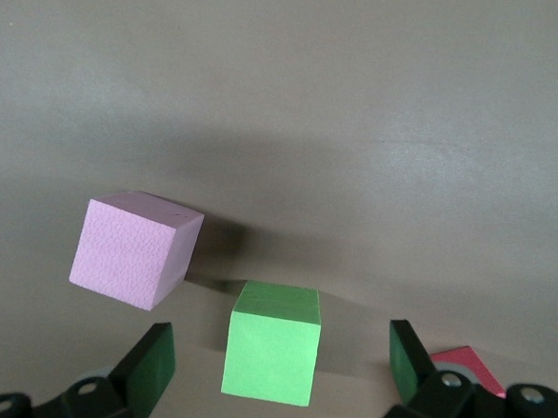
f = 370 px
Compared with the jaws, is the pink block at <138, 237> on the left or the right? left
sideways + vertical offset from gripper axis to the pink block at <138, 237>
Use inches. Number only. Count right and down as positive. -3.9, -0.8
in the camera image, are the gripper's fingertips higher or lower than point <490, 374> higher
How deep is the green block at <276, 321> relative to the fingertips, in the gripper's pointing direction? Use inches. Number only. 3.1
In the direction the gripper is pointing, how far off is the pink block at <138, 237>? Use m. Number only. 0.079
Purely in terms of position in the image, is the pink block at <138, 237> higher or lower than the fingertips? higher
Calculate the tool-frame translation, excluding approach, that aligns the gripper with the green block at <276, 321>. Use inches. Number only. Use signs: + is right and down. -0.3, 1.4
